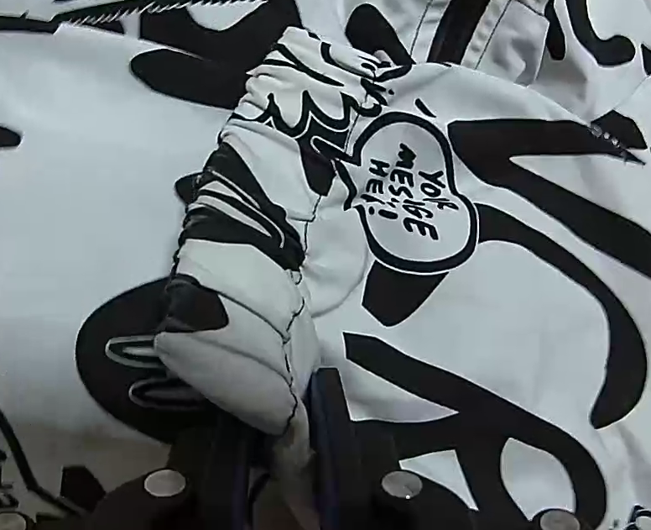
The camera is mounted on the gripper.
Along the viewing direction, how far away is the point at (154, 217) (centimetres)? 12.6 cm
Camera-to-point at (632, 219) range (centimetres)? 17.1 cm
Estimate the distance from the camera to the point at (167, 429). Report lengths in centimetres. 11.1 cm
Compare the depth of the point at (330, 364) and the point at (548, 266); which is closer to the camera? the point at (330, 364)
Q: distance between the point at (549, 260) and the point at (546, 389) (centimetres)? 4.0 cm
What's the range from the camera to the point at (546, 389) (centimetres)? 14.1 cm
